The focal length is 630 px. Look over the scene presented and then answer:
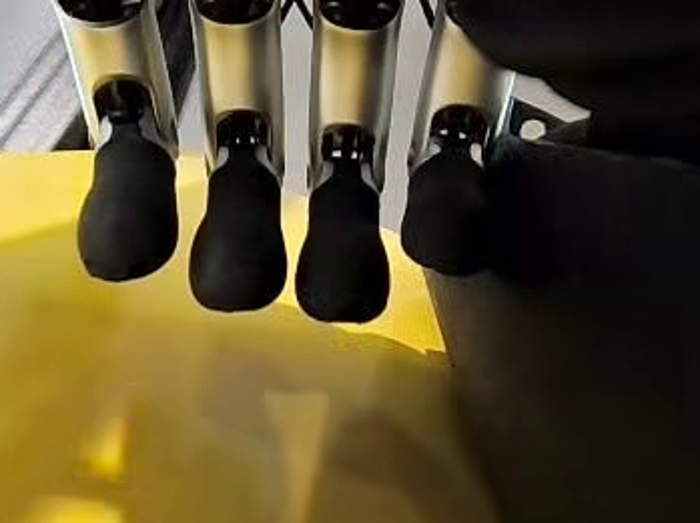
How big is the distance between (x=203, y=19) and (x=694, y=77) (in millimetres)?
69

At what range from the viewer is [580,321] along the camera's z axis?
0.078 m

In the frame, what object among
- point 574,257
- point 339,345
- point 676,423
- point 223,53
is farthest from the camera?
point 339,345

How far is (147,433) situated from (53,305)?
0.034 metres

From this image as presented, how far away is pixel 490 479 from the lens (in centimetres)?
10.5

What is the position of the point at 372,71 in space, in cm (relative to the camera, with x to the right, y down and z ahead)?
(0.3, -3.1, 10.7)

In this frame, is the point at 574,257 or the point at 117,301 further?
the point at 117,301

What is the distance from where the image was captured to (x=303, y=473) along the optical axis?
106 millimetres

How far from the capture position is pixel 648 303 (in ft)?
0.214

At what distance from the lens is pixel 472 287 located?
0.119 metres

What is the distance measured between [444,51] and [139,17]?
0.160ft

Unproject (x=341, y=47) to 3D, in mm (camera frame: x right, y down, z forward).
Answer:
(-2, -35, 104)

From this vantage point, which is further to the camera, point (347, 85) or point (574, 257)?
point (347, 85)

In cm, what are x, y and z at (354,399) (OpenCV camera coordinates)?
(0.1, 2.9, 13.2)

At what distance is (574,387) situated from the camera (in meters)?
0.079

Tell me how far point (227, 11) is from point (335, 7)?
0.017m

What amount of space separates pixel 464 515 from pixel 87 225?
0.079m

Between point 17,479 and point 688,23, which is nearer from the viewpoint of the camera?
point 688,23

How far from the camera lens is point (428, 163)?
0.111 m

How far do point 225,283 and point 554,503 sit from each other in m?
0.052

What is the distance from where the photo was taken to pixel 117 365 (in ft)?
0.368

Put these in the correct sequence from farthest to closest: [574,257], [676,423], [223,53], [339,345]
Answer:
[339,345] > [223,53] > [574,257] > [676,423]

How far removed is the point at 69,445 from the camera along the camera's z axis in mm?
93
